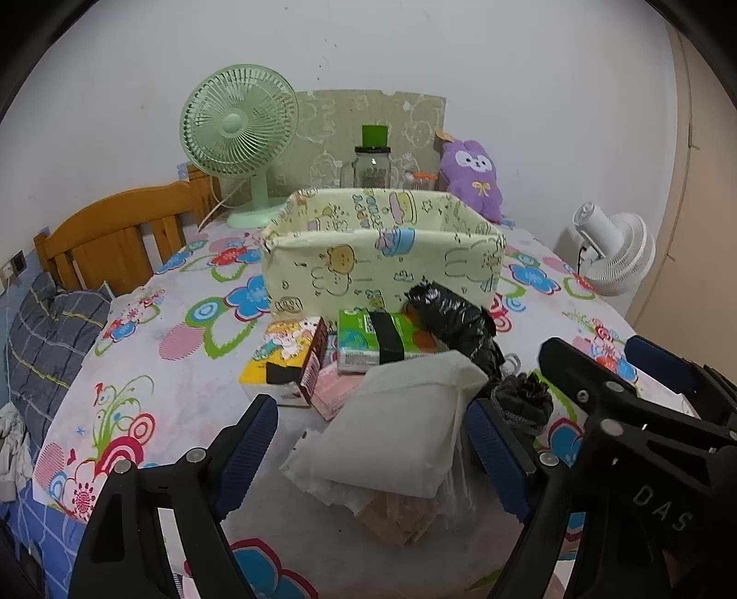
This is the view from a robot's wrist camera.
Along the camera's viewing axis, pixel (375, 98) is 0.507 meters out.
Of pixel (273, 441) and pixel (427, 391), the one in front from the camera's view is pixel (427, 391).
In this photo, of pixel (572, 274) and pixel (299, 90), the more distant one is pixel (299, 90).
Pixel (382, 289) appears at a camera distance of 0.223 meters.
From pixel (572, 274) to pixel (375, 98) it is 0.559 meters.
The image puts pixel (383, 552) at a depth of 0.116 meters.
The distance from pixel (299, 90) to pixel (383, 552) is 0.767 meters.
